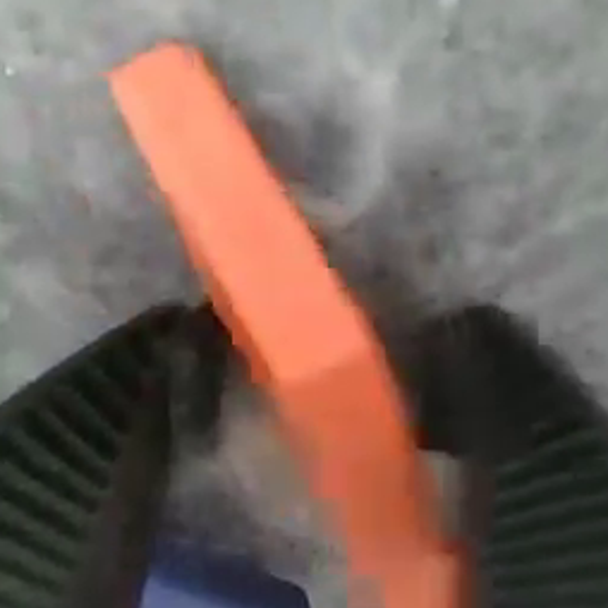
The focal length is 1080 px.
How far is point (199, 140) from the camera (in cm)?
10.6
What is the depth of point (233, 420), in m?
0.121
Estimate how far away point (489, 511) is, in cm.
9.2
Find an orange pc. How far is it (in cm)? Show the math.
Pixel: (242, 207)
Endpoints: (276, 400), (381, 348)
Apparent span = √((381 − 276)² + (400 − 348)²) = 117 px
Real span ≈ 1.2 cm
Depth = focal length × real span / apparent span = 1080 × 1.2 / 117 = 11.1 cm
